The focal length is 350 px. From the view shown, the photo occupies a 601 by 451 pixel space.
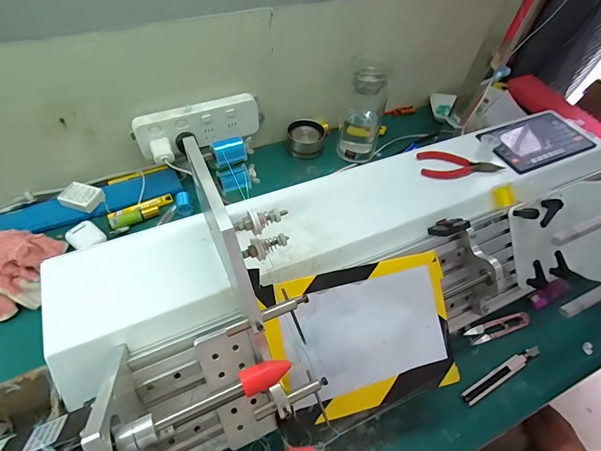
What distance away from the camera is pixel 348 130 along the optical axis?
67.8cm

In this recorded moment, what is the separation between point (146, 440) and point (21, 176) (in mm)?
540

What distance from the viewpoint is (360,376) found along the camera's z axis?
36.9cm

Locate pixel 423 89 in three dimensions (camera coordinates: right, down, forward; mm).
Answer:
(287, -317, 824)

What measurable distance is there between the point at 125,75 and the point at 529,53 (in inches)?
35.65

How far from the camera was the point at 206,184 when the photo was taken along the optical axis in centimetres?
29.3

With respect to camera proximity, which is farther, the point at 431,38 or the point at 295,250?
the point at 431,38

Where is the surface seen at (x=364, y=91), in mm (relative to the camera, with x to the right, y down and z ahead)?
(108, -225, 590)

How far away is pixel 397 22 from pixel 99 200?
702 mm

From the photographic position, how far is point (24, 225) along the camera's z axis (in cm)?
57.4

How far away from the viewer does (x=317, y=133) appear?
0.71 metres

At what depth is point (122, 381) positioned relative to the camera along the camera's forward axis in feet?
1.05

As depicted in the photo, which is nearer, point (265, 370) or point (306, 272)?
point (265, 370)

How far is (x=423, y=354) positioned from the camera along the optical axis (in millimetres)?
390

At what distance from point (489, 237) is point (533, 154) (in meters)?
0.16

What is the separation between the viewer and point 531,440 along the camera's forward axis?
0.55 meters

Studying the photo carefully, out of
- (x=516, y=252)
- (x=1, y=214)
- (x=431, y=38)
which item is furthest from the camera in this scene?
(x=431, y=38)

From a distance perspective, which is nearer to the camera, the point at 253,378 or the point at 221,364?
the point at 253,378

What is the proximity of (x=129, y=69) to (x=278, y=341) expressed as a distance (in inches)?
17.60

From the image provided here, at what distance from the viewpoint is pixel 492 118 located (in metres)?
0.82

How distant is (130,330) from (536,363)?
0.52 meters

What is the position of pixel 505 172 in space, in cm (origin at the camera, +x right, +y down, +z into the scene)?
(29.6, -7.6, 50.9)

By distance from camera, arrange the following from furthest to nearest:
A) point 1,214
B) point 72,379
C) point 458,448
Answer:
point 1,214 > point 458,448 > point 72,379
